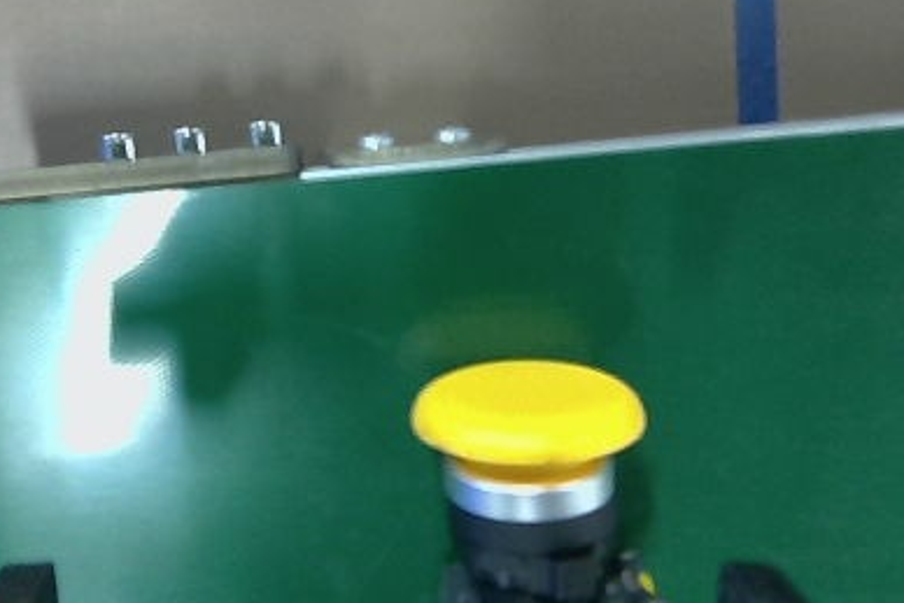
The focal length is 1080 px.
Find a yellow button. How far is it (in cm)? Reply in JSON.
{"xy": [523, 420], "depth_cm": 20.0}
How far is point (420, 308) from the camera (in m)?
0.206
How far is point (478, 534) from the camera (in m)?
0.206
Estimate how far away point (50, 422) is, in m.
0.209
